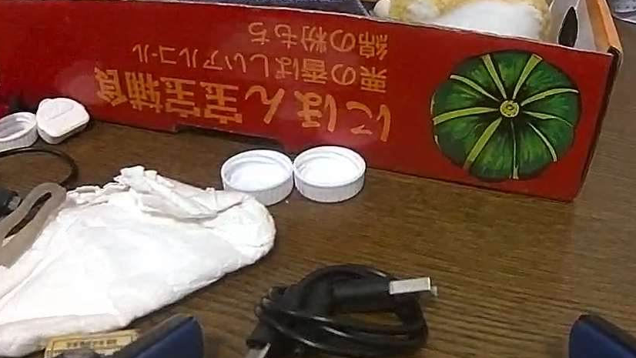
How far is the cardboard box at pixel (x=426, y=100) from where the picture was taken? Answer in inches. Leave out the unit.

9.0

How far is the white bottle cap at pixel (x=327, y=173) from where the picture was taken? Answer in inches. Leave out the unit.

9.4

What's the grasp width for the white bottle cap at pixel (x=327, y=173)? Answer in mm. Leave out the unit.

29

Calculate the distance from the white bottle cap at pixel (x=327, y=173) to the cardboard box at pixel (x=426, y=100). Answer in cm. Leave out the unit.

5.1

